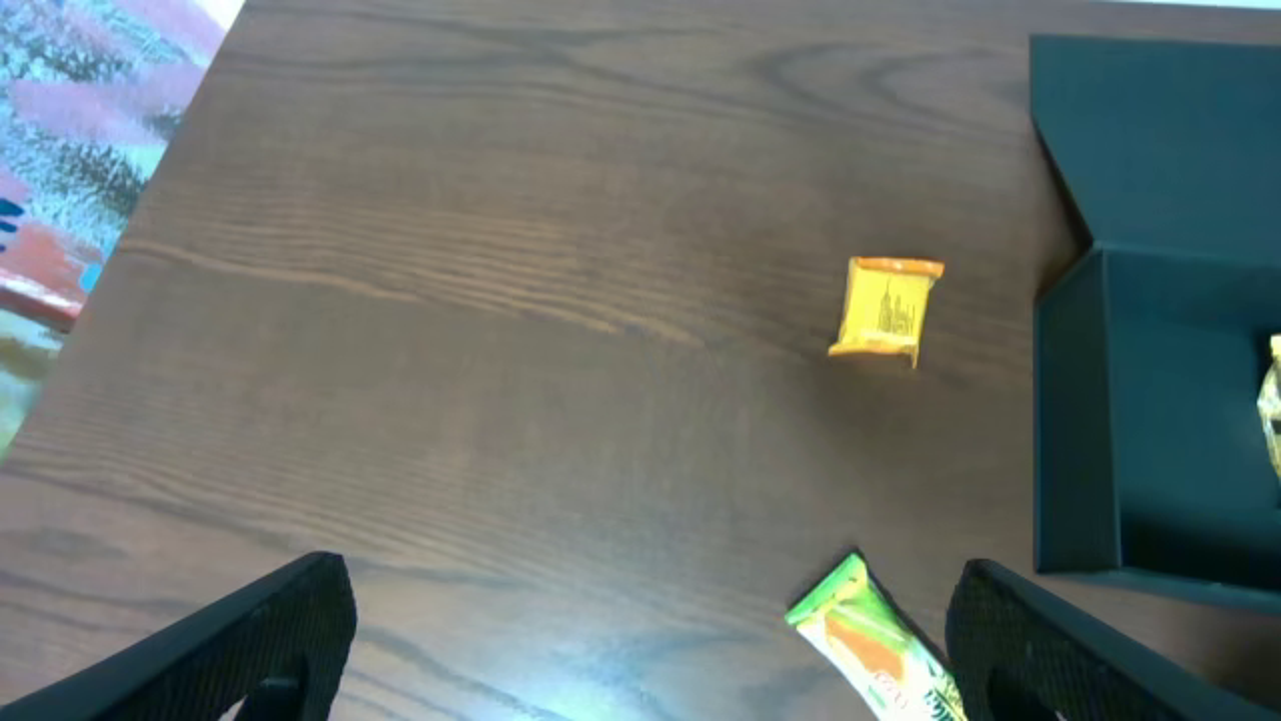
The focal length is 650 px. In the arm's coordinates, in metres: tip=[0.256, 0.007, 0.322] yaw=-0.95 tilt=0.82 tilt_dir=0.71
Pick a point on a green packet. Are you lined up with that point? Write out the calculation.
Green packet: at (843, 617)
Spot straight below the gripper: (691, 603)
Error right in the image ≈ 0.089 m
Error up in the image ≈ -0.007 m
Image right, in the arm's axes = (cos(yaw), sin(yaw)) = (cos(-0.95), sin(-0.95)) = (0.582, -0.813)
Image up, in the arm's axes = (-sin(yaw), cos(yaw)) = (0.813, 0.582)
Move = error right × image right + error up × image up = 0.089 × (0.582, -0.813) + (-0.007) × (0.813, 0.582) = (0.046, -0.076) m
Goal = tip + move = (0.256, 0.007) + (0.046, -0.076) = (0.302, -0.069) m
Distance to move = √(0.046² + (-0.076)²) = 0.089 m
Lined up (within 0.02 m)? 0.089 ≥ 0.02, so no
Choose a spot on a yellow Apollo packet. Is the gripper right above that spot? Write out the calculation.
Yellow Apollo packet: at (891, 281)
Spot straight below the gripper: (691, 603)
Error right in the image ≈ 0.139 m
Error up in the image ≈ 0.204 m
Image right, in the arm's axes = (cos(yaw), sin(yaw)) = (cos(-0.95), sin(-0.95)) = (0.582, -0.813)
Image up, in the arm's axes = (-sin(yaw), cos(yaw)) = (0.813, 0.582)
Move = error right × image right + error up × image up = 0.139 × (0.582, -0.813) + 0.204 × (0.813, 0.582) = (0.247, 0.006) m
Goal = tip + move = (0.256, 0.007) + (0.247, 0.006) = (0.503, 0.013) m
Distance to move = √(0.247² + 0.006²) = 0.247 m
Lined up (within 0.02 m)? 0.247 ≥ 0.02, so no
